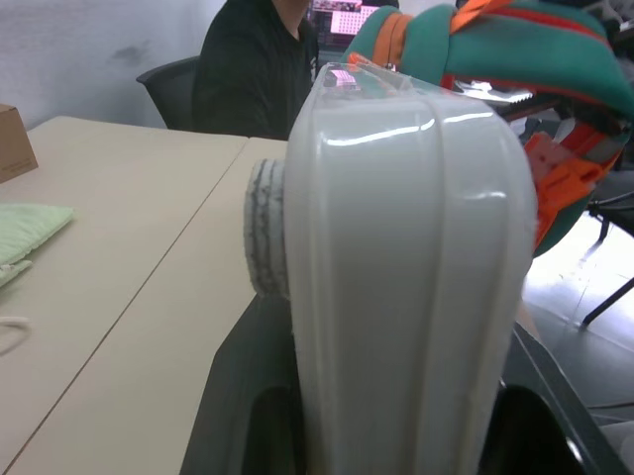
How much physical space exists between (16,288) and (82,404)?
0.594ft

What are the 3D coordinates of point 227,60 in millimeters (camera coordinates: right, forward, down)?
(-197, 862, -398)

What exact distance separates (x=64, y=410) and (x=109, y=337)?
0.07 metres

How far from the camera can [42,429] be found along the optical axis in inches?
11.62

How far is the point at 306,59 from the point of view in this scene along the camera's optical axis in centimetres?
96.3

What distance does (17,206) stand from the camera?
1.570ft

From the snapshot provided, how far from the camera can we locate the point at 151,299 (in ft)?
1.35

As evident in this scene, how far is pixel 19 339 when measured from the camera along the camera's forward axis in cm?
35.9

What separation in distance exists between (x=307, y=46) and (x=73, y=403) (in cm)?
91.1

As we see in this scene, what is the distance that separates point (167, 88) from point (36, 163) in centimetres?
40.8

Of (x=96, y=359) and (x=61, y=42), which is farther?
(x=61, y=42)

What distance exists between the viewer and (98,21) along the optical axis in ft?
2.92

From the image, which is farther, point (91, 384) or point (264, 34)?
point (264, 34)

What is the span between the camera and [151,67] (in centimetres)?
108.0

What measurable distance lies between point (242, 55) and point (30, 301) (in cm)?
67.7

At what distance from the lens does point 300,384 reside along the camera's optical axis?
0.06 m

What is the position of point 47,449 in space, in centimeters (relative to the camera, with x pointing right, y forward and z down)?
(-19.9, 28.5, 15.7)

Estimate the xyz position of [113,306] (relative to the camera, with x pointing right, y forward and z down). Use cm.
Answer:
(-21.0, 40.1, 7.0)

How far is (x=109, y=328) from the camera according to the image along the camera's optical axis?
0.38 meters

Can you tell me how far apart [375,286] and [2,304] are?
1.536 ft

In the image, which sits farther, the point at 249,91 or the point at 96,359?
the point at 249,91
